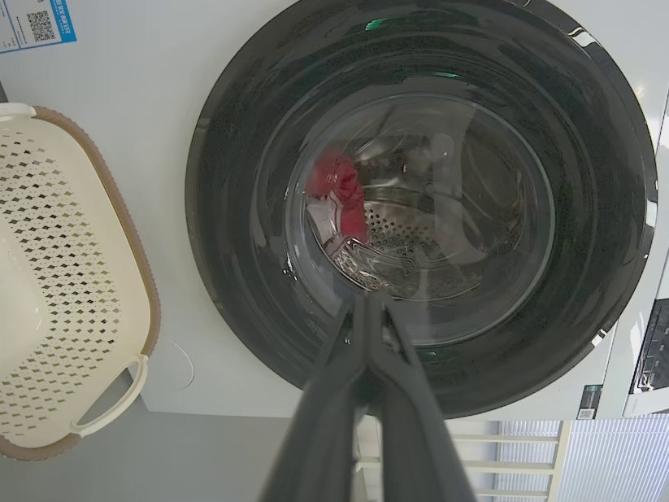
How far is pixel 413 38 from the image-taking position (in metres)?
0.31

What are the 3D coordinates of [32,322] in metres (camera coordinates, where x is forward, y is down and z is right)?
(0.489, 0.082, -0.347)

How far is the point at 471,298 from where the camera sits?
0.47 metres

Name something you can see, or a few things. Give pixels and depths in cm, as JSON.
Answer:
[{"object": "door", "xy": [590, 194], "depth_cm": 34.1}, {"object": "clothes", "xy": [337, 194], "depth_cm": 52.6}]

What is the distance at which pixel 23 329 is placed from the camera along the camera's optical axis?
1.578 ft

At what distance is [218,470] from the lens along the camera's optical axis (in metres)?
0.91

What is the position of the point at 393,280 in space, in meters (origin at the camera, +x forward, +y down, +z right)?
(0.530, 0.039, 0.079)

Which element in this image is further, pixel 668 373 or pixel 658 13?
pixel 668 373

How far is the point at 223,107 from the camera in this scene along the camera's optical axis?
361 mm

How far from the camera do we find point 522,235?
0.42m

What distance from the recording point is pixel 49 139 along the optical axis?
399 mm

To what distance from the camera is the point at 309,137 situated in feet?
1.26

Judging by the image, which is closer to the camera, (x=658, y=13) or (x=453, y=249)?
(x=658, y=13)

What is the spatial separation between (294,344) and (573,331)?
1.002 ft

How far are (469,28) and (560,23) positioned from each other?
6.8cm

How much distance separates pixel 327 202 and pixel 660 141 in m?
0.37

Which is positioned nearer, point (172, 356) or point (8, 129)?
point (8, 129)

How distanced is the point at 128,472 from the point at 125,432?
0.207ft
